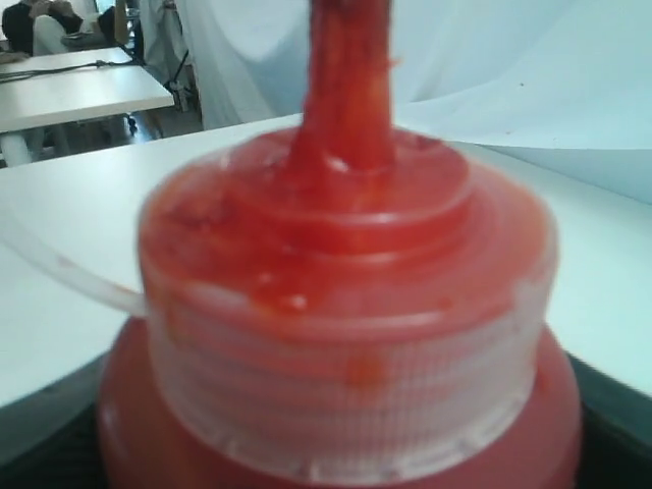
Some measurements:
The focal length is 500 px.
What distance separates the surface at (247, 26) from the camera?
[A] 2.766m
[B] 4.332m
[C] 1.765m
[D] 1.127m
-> D
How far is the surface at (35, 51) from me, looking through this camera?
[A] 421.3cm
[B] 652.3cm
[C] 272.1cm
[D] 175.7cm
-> C
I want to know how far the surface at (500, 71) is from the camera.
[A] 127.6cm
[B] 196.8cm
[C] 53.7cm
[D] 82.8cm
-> C
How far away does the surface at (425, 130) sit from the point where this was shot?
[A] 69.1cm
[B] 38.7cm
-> A
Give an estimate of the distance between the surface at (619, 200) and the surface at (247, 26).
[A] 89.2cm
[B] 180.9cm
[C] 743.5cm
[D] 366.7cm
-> A
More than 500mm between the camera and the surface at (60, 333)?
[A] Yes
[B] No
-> B
